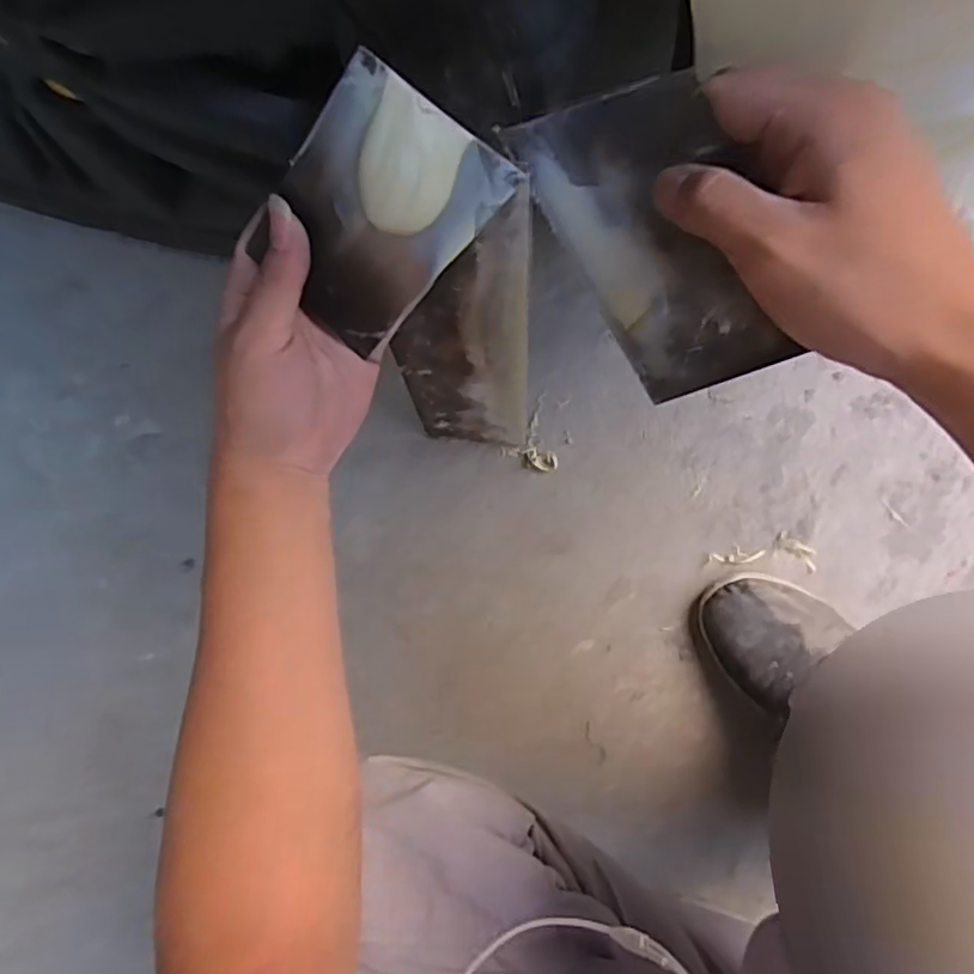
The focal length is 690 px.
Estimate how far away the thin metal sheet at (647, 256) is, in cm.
28.1
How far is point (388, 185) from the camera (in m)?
0.288
